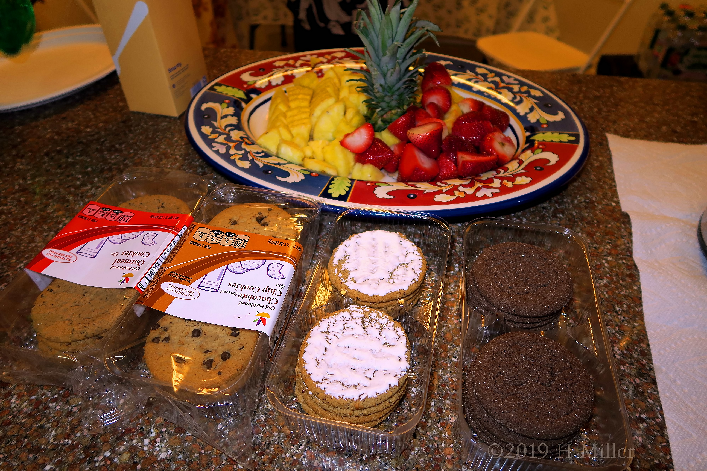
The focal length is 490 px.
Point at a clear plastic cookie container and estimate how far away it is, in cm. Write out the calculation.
Position in the image: (405, 314)
Opposite edges: (331, 446), (407, 212)
Apparent size = sqrt((407 - 331)**2 + (446 - 212)**2) = 246 px
Actual size ~ 16.2 cm
Depth = focal length * actual size / apparent size = 490 * 16.2 / 246 = 32.3 cm
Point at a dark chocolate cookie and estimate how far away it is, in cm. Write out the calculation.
Position in the image: (532, 386)
Opposite edges: (479, 355), (589, 417)
Apparent size = sqrt((589 - 479)**2 + (417 - 355)**2) = 126 px
Actual size ~ 7.3 cm
Depth = focal length * actual size / apparent size = 490 * 7.3 / 126 = 28.4 cm
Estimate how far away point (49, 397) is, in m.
0.305
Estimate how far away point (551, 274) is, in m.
0.345
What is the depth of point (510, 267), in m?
0.350
